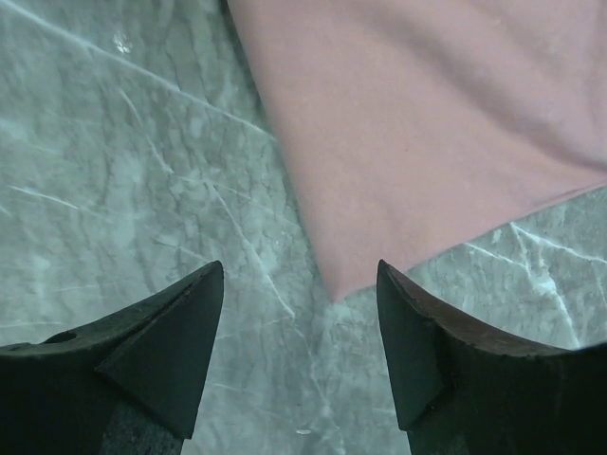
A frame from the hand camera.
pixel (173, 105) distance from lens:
18.3 centimetres.
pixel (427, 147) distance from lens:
20.9 centimetres.
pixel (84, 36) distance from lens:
17.0 centimetres.
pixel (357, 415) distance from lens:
24.5 centimetres.
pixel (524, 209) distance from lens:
22.9 centimetres.
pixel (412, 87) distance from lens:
20.0 centimetres.
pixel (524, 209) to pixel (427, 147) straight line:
7.7 centimetres.
